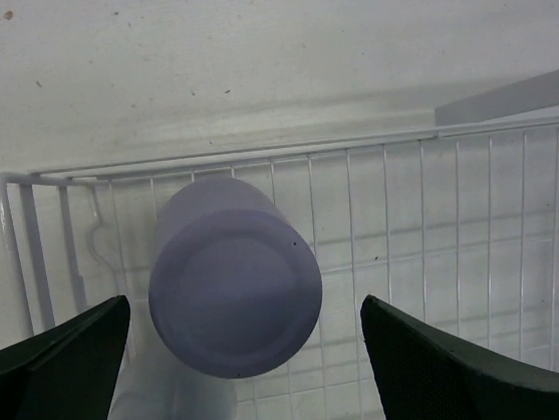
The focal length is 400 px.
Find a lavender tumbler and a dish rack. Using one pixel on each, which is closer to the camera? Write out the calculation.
Lavender tumbler: pixel (236, 285), depth ≈ 13.5 cm
Dish rack: pixel (431, 220), depth ≈ 32.9 cm
Comparison: 13.5 < 32.9
Closer: lavender tumbler
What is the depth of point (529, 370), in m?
0.077
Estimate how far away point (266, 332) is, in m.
0.139
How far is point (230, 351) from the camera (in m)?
0.139
